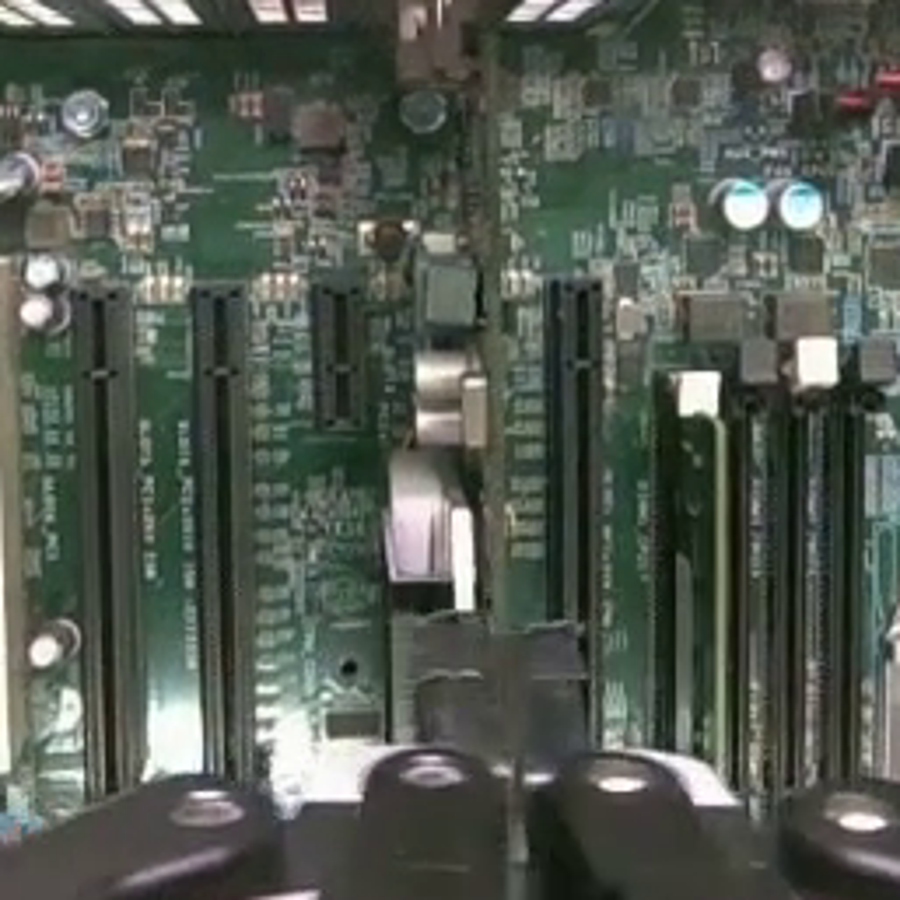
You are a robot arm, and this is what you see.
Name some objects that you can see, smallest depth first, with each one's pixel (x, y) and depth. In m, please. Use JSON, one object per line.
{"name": "black expansion slot", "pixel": [337, 323], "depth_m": 0.239}
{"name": "black expansion slot", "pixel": [218, 313], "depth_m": 0.239}
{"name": "black expansion slot", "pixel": [106, 442], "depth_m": 0.239}
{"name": "blue capacitor", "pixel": [800, 204], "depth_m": 0.240}
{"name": "black expansion slot", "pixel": [572, 309], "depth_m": 0.240}

